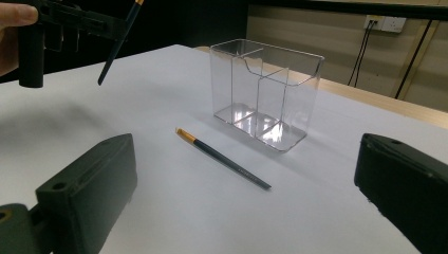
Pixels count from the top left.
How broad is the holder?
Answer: About 0.132 m
